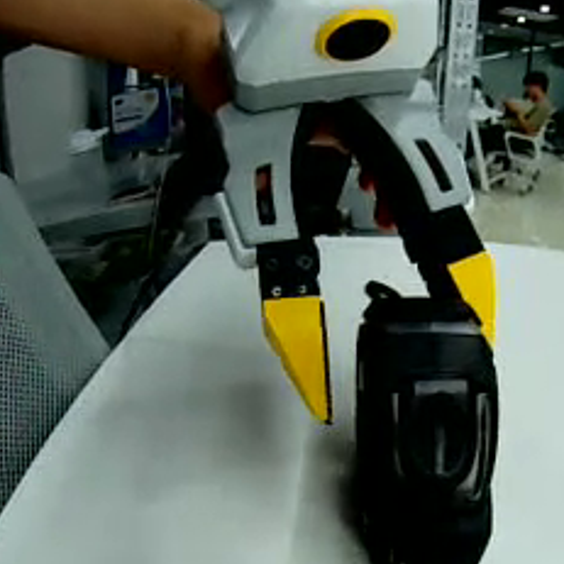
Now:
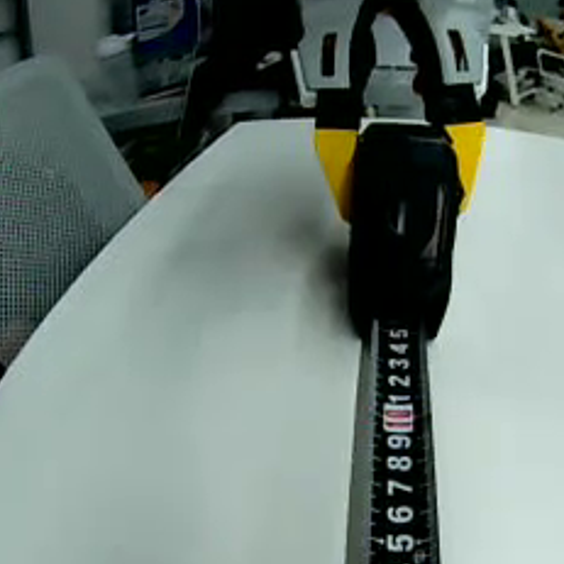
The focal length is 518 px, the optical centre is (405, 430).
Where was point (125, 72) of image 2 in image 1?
[96, 170]
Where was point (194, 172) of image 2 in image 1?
[153, 321]
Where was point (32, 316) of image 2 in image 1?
out of view
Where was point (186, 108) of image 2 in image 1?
[157, 215]
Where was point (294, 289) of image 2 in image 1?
[281, 498]
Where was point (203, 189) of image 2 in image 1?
[170, 338]
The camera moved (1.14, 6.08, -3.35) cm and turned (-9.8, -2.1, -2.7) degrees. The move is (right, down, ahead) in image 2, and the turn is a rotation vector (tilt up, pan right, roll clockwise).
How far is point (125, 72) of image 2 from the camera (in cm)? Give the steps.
Match in image 1: (96, 170)
Lens distortion: too large to triangulate
Depth ≈ 94.1 cm
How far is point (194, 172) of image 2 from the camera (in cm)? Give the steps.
Match in image 1: (153, 321)
Lens distortion: too large to triangulate
Depth ≈ 36.6 cm
